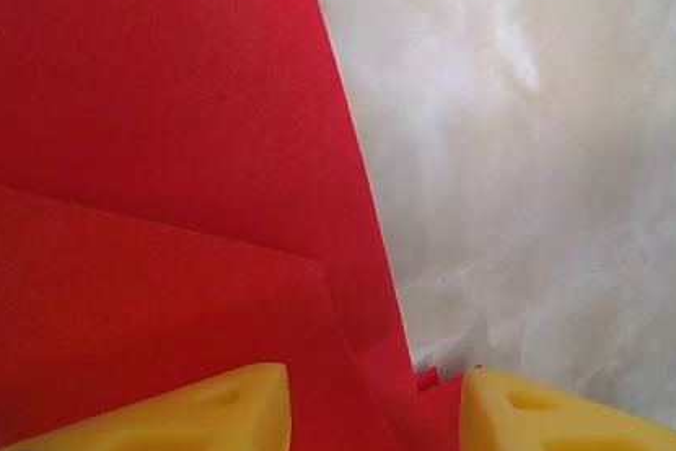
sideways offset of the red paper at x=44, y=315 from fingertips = 3.9 centimeters to the left
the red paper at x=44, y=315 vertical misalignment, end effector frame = 2.3 centimeters up
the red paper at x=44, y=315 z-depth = 7.4 centimeters
